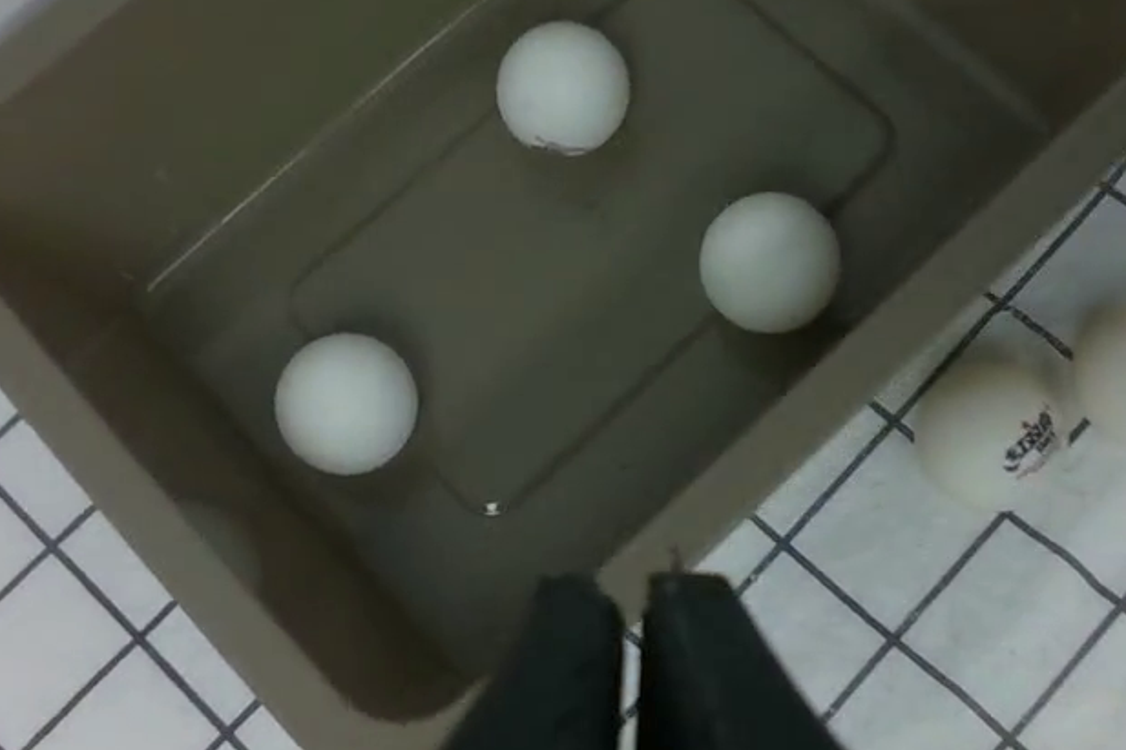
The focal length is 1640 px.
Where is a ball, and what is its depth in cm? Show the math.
Position in the image: (342, 395)
Opposite edges: (296, 454), (396, 354)
Apparent span = √((396 − 296)² + (454 − 354)²) = 141 px
Actual span ≈ 3.9 cm
Depth = focal length × actual span ÷ apparent span = 1640 × 3.9 ÷ 141 = 45.4 cm
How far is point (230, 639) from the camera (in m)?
0.38
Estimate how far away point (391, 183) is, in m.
0.51
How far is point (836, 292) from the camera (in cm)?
47.9
